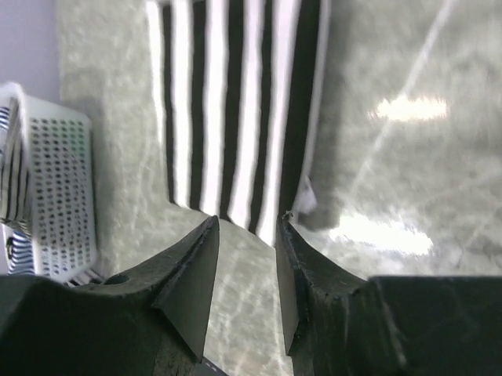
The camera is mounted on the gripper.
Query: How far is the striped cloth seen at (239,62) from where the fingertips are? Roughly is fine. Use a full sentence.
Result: The striped cloth seen at (239,62) lies roughly 6 inches from the fingertips.
